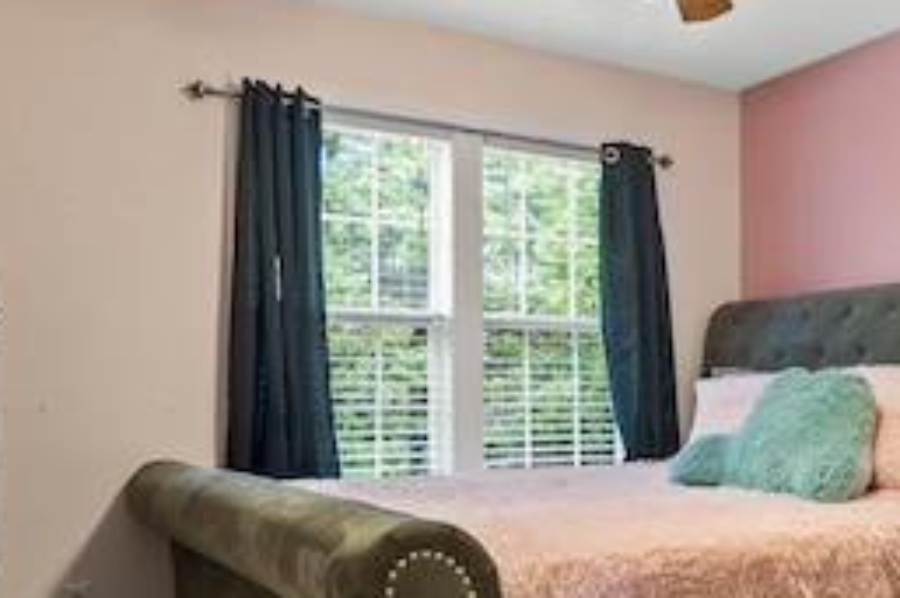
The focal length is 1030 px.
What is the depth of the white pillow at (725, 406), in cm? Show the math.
Edges: (695, 381), (770, 381)
Actual span ≈ 26.4 cm
Span in the image = 770 - 695 = 75 px
Distance = focal length × actual span / span in the image = 1030 × 26.4 / 75 = 362.6 cm
